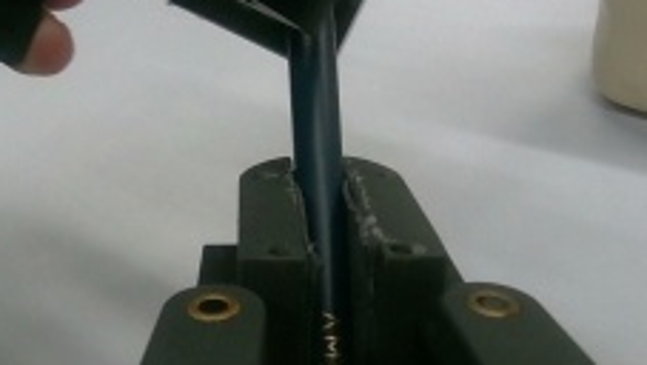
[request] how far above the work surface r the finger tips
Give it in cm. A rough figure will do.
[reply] I'd estimate 7 cm.
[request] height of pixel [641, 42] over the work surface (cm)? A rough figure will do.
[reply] It's 3 cm up.
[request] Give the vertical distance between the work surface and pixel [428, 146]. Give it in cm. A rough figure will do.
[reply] It's 0 cm up.
